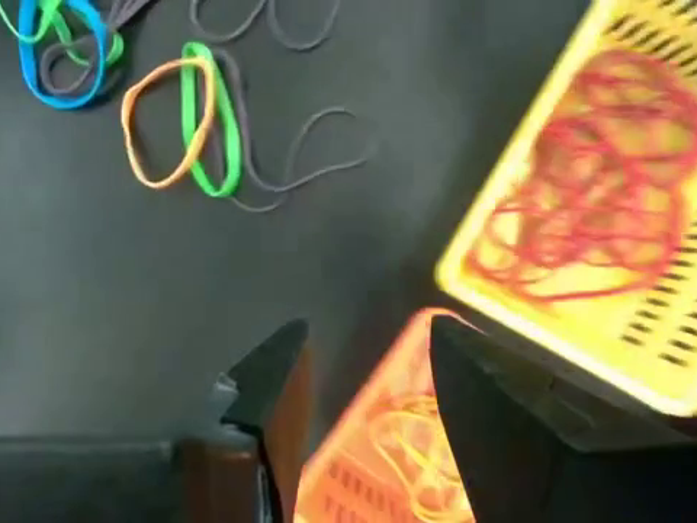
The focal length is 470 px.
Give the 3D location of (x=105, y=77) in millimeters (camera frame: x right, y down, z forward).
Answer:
(-130, -98, 243)

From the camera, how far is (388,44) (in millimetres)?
239

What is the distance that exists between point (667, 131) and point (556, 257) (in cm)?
7.8

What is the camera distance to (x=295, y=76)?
241mm

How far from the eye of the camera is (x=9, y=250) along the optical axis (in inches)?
9.91

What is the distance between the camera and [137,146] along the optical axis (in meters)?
0.246

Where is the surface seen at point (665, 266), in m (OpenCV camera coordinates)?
(0.153, 0.002, 0.237)

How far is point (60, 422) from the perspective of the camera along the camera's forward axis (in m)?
0.258

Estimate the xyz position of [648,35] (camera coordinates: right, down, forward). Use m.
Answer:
(0.133, -0.100, 0.217)

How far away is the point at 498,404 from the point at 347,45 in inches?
8.41

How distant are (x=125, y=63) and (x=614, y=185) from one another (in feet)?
0.843

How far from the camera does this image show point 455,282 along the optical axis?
0.191 m

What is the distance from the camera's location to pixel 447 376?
9.3cm

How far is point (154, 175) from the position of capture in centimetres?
24.7

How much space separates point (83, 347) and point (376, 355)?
163 mm

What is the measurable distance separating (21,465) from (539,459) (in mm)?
58

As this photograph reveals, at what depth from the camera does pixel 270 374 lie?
0.076m

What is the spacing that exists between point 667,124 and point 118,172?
10.91 inches
